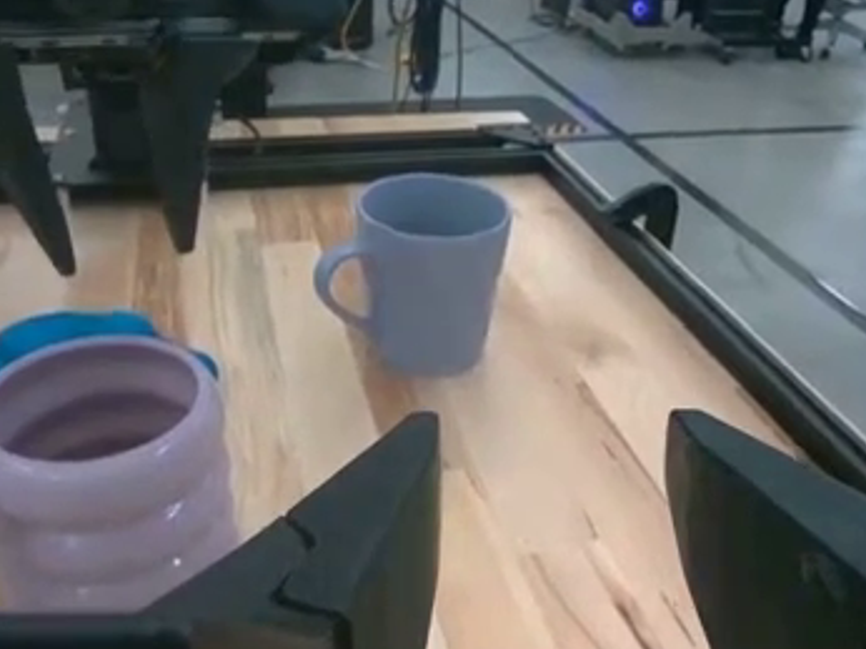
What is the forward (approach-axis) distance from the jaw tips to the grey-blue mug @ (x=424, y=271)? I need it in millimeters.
~323 mm.
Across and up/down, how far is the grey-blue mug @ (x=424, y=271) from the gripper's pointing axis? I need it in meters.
Left 0.039 m / down 0.086 m.
